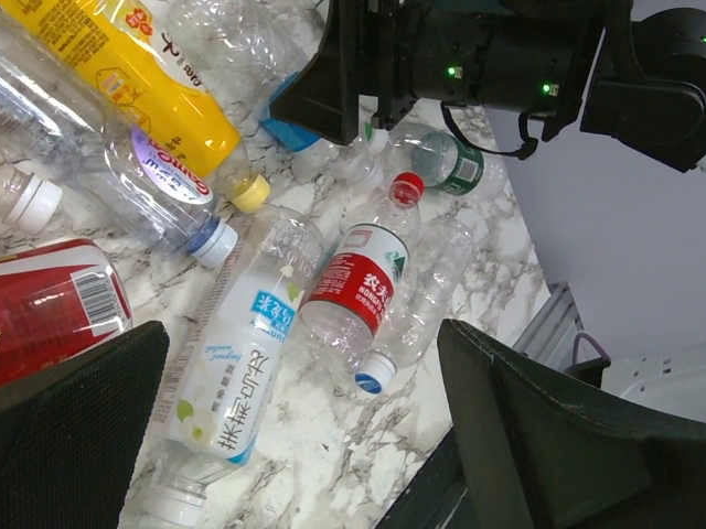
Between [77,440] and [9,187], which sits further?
[9,187]

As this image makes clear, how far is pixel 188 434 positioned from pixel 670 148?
31.8 cm

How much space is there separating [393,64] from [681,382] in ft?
1.242

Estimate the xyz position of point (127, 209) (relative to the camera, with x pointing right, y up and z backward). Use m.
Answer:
(-0.134, 0.032, -0.275)

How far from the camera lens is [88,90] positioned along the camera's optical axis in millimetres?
267

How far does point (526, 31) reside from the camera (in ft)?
0.905

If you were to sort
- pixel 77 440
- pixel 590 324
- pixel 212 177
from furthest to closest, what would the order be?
1. pixel 590 324
2. pixel 212 177
3. pixel 77 440

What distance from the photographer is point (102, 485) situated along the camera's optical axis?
101 mm

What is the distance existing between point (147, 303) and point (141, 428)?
20.3 cm

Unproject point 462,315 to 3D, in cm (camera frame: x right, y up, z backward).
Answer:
(13.2, -6.3, -58.9)

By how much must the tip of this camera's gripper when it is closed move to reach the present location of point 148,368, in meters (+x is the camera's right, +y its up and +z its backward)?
(-0.041, -0.009, 0.018)

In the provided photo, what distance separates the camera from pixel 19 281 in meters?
0.206

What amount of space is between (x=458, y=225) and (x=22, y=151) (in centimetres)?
40.5

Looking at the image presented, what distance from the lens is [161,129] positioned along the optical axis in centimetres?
29.9

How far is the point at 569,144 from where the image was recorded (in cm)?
73.0

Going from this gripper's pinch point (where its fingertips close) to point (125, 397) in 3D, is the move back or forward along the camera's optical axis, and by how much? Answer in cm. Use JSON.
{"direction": "back", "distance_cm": 3.4}

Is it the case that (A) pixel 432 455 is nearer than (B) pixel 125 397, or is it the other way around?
(B) pixel 125 397

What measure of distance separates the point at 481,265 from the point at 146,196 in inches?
18.65

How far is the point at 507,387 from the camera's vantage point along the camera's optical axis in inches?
3.96

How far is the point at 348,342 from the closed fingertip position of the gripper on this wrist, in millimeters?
211

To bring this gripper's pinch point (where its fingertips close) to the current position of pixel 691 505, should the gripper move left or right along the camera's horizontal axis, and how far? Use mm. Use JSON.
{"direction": "right", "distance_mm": 56}

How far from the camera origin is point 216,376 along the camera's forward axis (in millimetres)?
278

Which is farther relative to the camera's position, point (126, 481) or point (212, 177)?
point (212, 177)

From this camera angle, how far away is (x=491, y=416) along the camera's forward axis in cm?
10.9

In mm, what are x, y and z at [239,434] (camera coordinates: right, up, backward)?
(-67, -101, -276)

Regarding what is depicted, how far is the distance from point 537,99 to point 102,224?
0.923 feet

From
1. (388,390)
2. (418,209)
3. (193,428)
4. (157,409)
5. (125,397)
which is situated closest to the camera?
(125,397)
